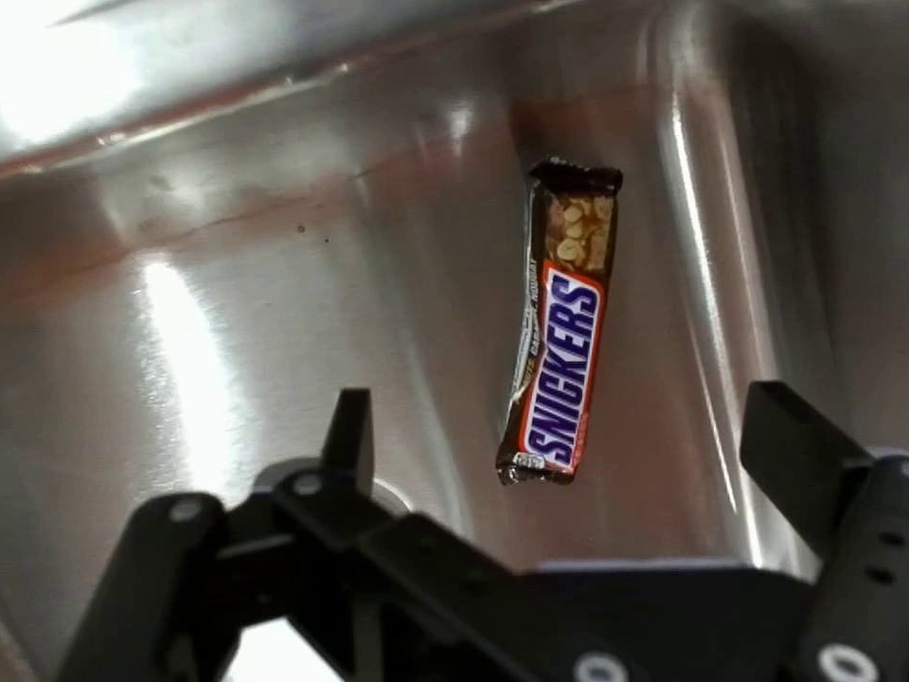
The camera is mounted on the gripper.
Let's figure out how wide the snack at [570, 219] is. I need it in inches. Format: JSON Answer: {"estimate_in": 1.2}
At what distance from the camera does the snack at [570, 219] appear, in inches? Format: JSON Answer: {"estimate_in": 10.2}
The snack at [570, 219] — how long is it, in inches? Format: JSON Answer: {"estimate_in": 5.0}
